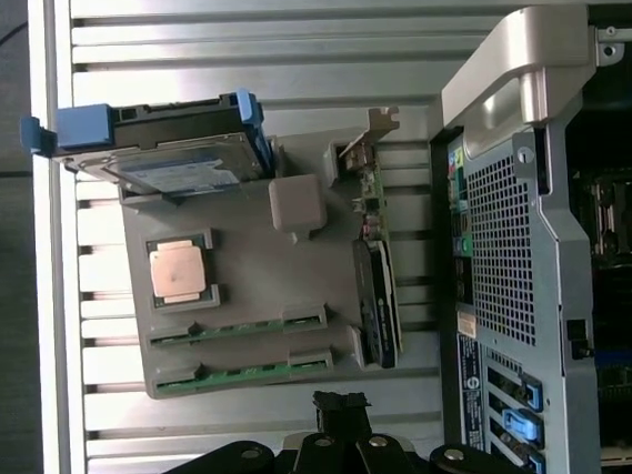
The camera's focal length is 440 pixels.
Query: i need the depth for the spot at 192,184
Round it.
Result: The spot at 192,184 is at a depth of 33 centimetres.
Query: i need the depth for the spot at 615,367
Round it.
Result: The spot at 615,367 is at a depth of 36 centimetres.
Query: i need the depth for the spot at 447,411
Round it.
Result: The spot at 447,411 is at a depth of 36 centimetres.
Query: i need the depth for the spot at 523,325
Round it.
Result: The spot at 523,325 is at a depth of 26 centimetres.
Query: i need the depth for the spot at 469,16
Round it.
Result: The spot at 469,16 is at a depth of 39 centimetres.
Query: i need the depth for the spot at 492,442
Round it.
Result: The spot at 492,442 is at a depth of 34 centimetres.
